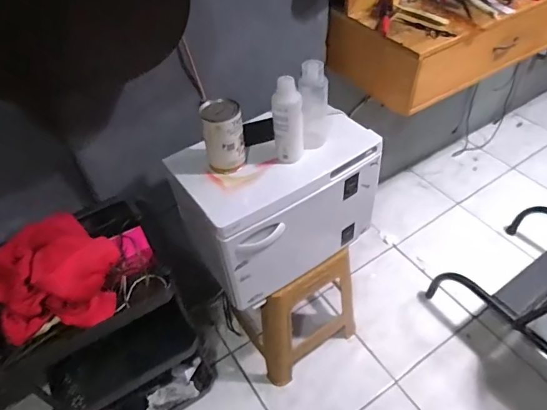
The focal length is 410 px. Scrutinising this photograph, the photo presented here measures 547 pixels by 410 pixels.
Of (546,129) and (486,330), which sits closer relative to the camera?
(486,330)

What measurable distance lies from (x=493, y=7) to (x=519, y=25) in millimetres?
99

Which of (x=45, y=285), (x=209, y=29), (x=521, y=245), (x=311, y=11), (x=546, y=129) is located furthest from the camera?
(x=546, y=129)

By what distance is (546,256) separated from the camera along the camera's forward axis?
1.42 m

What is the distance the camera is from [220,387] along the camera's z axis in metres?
1.33

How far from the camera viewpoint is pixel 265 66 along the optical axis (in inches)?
43.08

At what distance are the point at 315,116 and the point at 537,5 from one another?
0.74 meters

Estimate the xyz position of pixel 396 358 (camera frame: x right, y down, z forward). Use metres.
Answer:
(0.412, 0.514, 1.374)

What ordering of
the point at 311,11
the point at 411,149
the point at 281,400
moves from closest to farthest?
1. the point at 311,11
2. the point at 281,400
3. the point at 411,149

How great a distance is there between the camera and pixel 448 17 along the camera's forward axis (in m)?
1.06

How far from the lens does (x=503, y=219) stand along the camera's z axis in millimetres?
1783

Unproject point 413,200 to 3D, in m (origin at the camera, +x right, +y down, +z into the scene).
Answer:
(0.643, -0.019, 1.879)

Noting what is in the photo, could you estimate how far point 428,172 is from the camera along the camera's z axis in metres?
1.98

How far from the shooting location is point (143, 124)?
0.94 m

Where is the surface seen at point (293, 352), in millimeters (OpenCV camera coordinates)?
(63, 455, 1261)

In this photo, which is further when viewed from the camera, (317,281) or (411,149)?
(411,149)

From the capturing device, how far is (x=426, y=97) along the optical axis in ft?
3.66

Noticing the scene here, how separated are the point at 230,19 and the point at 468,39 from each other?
1.948 feet

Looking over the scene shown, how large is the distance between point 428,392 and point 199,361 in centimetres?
72.6

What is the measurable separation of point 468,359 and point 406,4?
3.636 ft

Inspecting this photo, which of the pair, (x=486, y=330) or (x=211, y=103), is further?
(x=486, y=330)

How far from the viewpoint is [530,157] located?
1.98 metres

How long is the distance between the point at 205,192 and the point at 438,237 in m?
1.24
